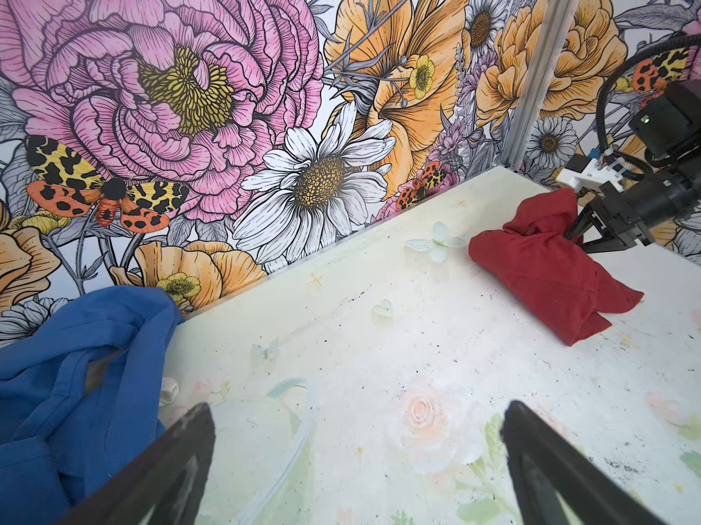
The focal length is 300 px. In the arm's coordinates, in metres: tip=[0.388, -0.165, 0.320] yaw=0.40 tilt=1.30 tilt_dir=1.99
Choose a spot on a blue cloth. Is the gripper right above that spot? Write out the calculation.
Blue cloth: pixel (42, 440)
Where the gripper would land: below the picture
Offset right in the picture ≈ -0.321 m
Offset up in the picture ≈ 0.065 m
Picture right, in the arm's axes = (cos(yaw), sin(yaw)) = (cos(0.40), sin(0.40)) = (0.921, 0.389)
Picture up, in the arm's axes = (-sin(yaw), cos(yaw)) = (-0.389, 0.921)
Move = offset right × picture right + offset up × picture up = -0.321 × (0.921, 0.389) + 0.065 × (-0.389, 0.921) = (-0.321, -0.065) m
Goal = tip + move = (0.388, -0.165) + (-0.321, -0.065) = (0.067, -0.230) m
Length of the move = √((-0.321)² + (-0.065)²) = 0.328 m
Lined up (within 0.02 m)? 0.328 ≥ 0.02, so no
